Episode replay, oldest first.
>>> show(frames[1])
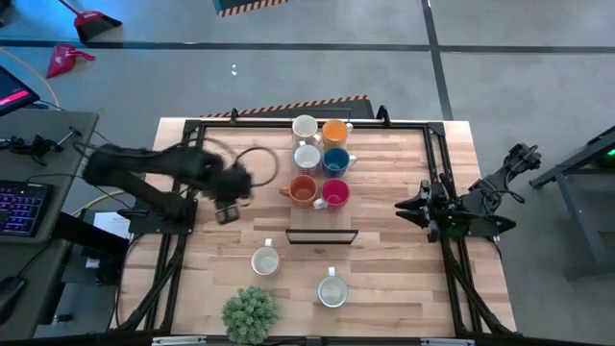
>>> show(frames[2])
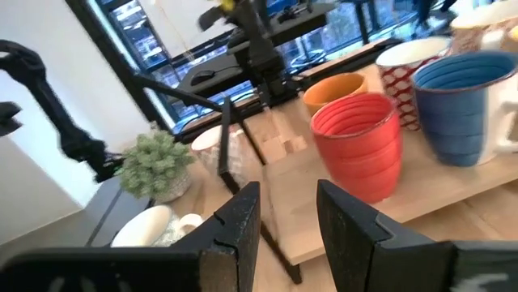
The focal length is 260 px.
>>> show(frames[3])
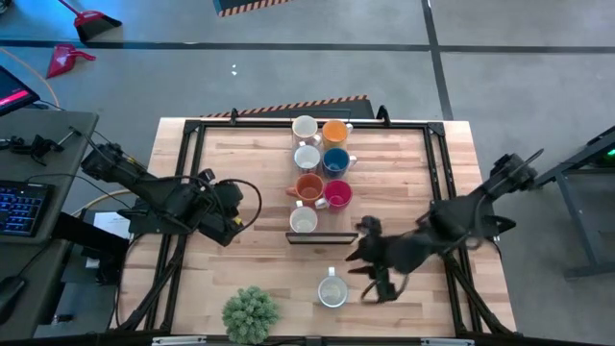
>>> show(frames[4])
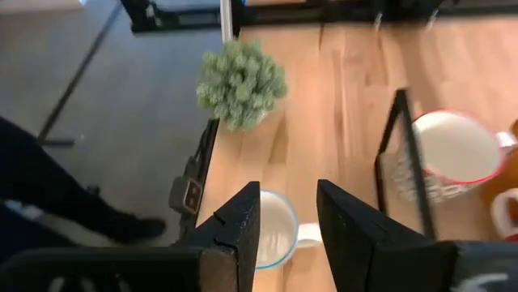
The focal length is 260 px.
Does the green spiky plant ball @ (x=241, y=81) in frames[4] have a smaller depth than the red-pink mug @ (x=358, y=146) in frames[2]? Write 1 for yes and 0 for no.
0

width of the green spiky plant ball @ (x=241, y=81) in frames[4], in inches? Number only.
5.0

